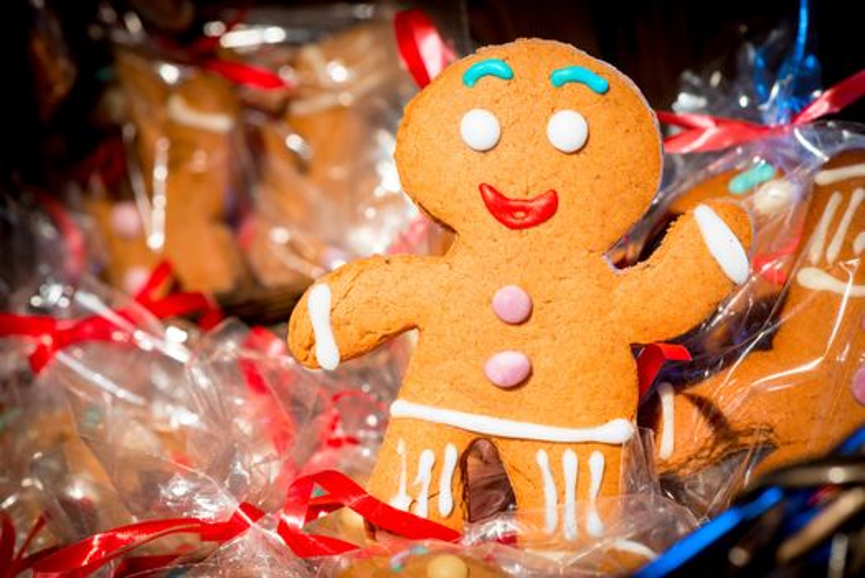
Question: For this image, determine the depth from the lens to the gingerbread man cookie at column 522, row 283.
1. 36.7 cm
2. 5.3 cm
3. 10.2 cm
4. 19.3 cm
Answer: 1.

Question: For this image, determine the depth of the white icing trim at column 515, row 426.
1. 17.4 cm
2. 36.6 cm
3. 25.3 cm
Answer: 2.

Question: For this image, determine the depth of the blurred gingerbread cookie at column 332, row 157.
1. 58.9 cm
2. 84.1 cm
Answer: 1.

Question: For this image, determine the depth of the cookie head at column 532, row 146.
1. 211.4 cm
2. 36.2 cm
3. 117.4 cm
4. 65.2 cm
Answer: 2.

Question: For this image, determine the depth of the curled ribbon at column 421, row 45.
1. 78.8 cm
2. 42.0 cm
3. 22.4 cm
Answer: 2.

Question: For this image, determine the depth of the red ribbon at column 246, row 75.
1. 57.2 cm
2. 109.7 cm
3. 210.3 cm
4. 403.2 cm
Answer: 1.

